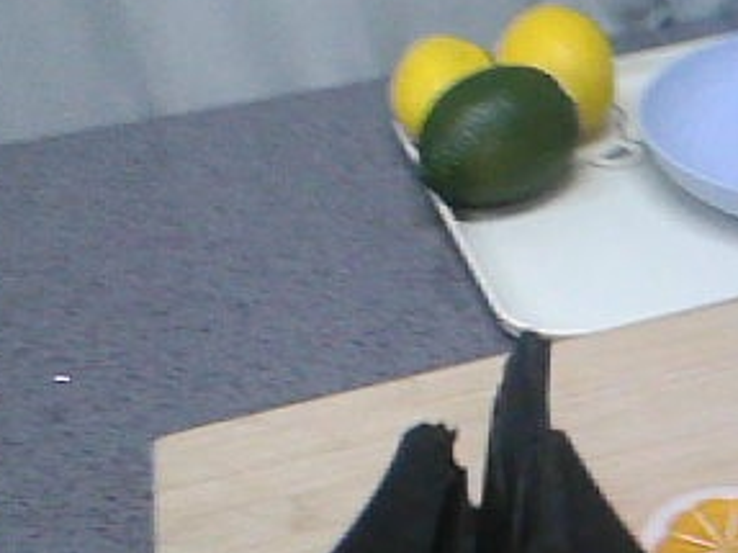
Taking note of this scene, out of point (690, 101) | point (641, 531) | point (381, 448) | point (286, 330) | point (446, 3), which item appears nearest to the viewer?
point (641, 531)

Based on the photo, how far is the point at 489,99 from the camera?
0.59 meters

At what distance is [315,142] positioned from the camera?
0.72 metres

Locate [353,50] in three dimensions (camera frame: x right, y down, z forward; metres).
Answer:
(-0.010, -0.141, 0.786)

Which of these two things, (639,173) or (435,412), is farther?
(639,173)

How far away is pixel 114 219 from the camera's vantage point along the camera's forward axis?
2.210 feet

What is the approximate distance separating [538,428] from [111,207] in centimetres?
59.8

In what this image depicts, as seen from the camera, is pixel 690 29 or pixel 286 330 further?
pixel 690 29

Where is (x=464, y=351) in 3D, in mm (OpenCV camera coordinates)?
(39, 31, 520)

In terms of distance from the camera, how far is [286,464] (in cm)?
45.1

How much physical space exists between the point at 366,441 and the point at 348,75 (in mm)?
386

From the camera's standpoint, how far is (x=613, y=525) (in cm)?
9.6

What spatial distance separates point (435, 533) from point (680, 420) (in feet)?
1.18

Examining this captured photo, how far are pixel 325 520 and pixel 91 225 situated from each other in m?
0.30

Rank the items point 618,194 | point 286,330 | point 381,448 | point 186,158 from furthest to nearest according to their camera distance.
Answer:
1. point 186,158
2. point 618,194
3. point 286,330
4. point 381,448

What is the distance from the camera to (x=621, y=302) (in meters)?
0.53

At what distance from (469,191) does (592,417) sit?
0.18m

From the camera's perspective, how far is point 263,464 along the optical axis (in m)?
0.45

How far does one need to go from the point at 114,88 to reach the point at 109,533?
1.239 ft

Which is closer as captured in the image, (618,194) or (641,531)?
(641,531)

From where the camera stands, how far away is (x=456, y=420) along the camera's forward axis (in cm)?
45.7

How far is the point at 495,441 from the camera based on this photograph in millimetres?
126

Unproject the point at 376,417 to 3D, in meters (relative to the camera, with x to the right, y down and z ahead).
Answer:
(0.003, 0.052, 0.464)
